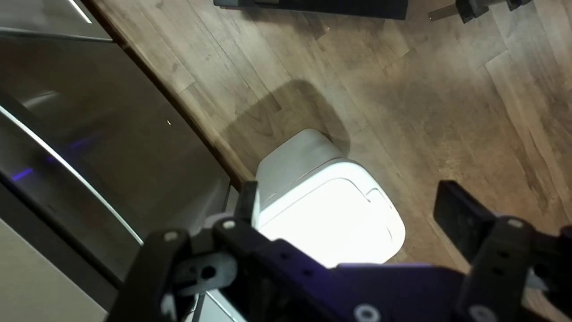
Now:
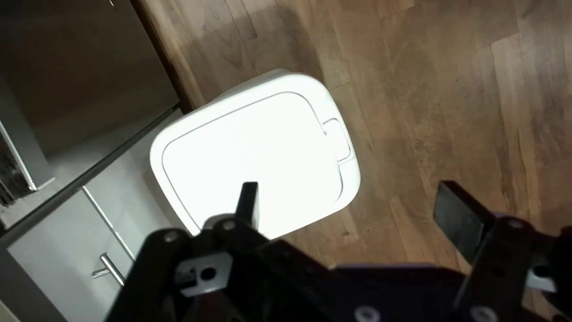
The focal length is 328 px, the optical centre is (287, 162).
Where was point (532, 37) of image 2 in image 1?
[520, 50]
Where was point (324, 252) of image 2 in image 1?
hidden
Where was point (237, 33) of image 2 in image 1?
[264, 110]
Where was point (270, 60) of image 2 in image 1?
[296, 124]
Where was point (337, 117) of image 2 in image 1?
[376, 186]
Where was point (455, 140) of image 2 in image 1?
[473, 152]
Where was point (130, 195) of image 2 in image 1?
hidden
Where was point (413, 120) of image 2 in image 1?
[431, 143]
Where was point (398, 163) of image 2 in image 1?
[427, 183]
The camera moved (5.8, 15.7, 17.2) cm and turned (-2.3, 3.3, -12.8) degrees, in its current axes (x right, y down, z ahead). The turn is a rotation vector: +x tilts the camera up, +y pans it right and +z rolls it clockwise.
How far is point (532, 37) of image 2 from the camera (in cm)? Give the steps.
Same point in image 1: (520, 50)
Lens distortion: small
Without the rotation = (520, 50) rotated by (2.3, -3.3, 12.8) degrees = (515, 91)
Disparity in y = 91 - 37 = 54 px
Pixels from centre = 91 - 162 = -71 px
Depth = (focal length * move down - pixels from centre * move ahead) / disparity = (328 * 15.7 - (-71) * 17.2) / 54 = (5149.6 - (-1221.2)) / 54 = 6370.8 / 54 = 118.0 cm
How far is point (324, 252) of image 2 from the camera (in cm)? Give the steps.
Same point in image 1: hidden, so can't triangulate
Estimated depth ≈ 148.2 cm
